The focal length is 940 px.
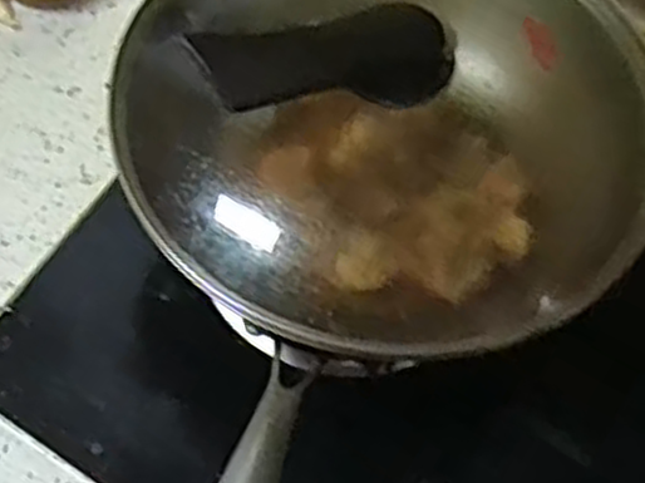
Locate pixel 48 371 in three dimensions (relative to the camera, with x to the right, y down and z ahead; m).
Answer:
(-0.190, 0.091, 0.635)

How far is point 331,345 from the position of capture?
52.0 cm

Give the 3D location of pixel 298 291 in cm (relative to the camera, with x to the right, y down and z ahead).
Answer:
(-1.4, 2.7, 50.6)

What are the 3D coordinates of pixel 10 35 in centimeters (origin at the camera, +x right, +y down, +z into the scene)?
(-27.2, -18.0, 79.2)

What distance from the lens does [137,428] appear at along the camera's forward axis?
64.0 centimetres

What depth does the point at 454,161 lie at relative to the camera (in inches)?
25.00

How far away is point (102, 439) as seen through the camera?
0.629 metres

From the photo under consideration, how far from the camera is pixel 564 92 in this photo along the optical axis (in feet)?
2.075

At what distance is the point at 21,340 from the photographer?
0.647 m

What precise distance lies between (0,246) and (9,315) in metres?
0.064

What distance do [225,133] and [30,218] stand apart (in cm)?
18.0

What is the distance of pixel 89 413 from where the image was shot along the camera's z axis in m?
0.633

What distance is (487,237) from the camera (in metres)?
0.594

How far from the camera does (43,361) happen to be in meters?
0.638
